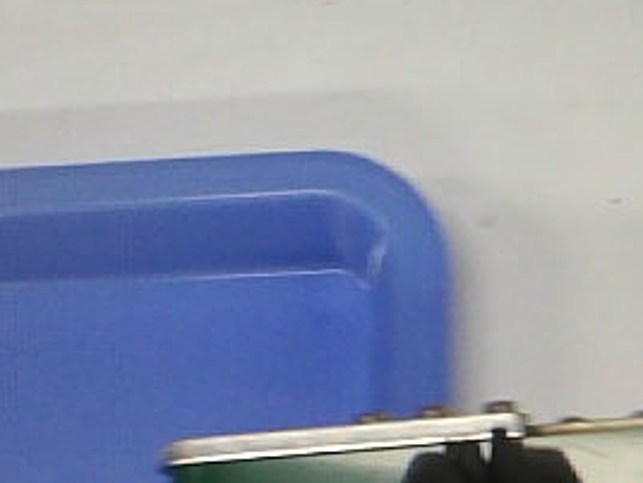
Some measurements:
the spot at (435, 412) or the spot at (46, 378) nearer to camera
Going with the spot at (435, 412).
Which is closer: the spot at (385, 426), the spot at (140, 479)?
Closer: the spot at (385, 426)
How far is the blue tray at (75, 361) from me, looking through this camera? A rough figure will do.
Its depth is about 335 millimetres.
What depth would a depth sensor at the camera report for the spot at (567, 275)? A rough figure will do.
About 313 millimetres.
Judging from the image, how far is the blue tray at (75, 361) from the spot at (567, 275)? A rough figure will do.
Best guess: 137 millimetres.
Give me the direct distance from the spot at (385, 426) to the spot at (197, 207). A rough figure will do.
~95 millimetres
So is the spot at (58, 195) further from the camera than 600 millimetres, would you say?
No
